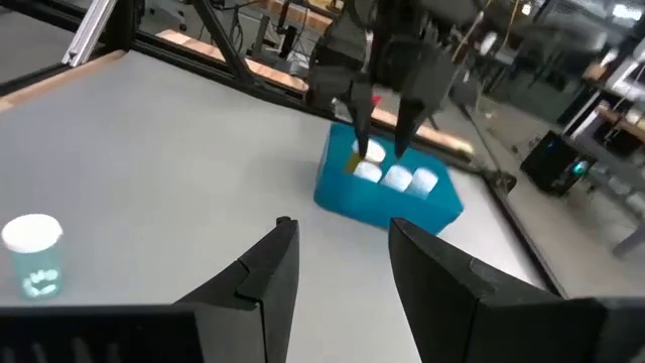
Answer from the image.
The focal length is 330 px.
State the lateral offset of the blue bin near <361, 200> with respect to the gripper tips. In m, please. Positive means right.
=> 0.039
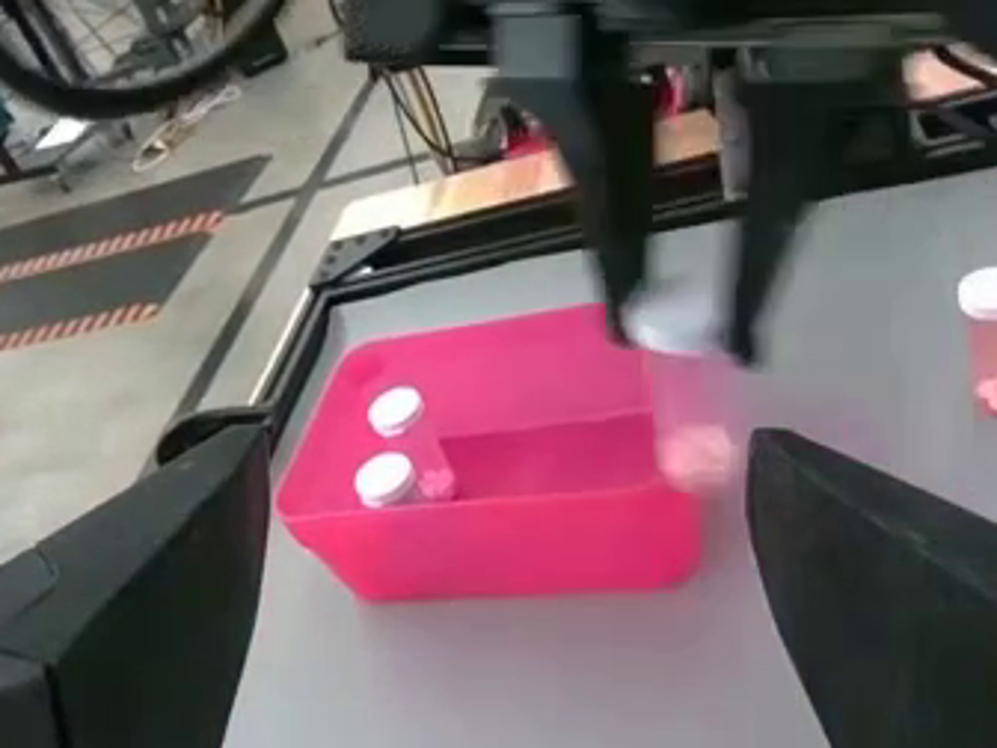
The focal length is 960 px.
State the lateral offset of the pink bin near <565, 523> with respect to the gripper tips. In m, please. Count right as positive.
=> 0.046
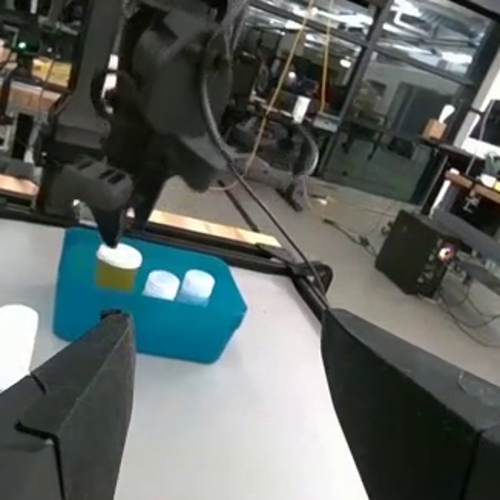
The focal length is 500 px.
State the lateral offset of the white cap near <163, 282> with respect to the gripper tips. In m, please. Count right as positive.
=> -0.044
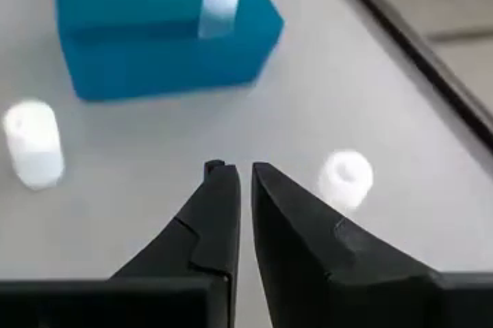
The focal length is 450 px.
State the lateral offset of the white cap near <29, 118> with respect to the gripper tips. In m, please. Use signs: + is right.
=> -0.129
